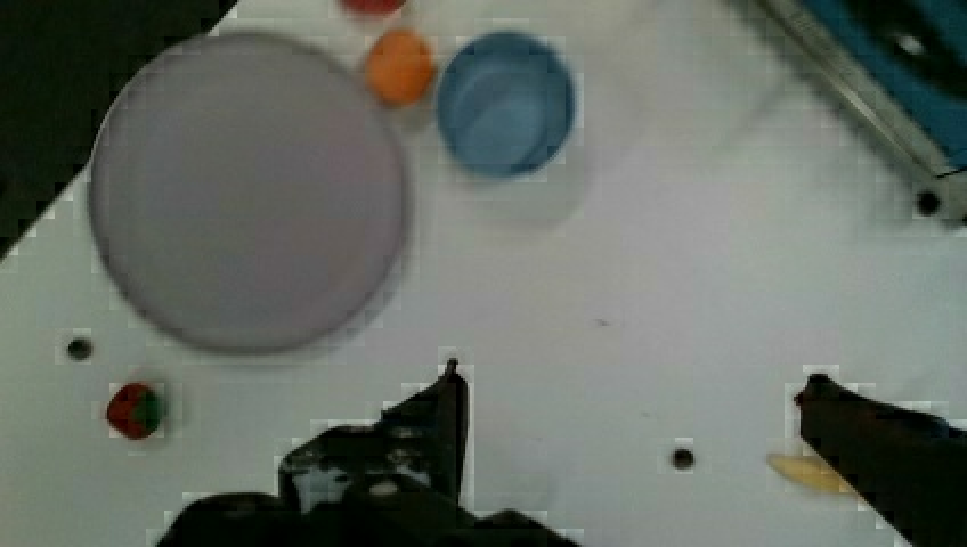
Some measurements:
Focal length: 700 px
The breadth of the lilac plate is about 24 cm.
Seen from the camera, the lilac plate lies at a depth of 53 cm.
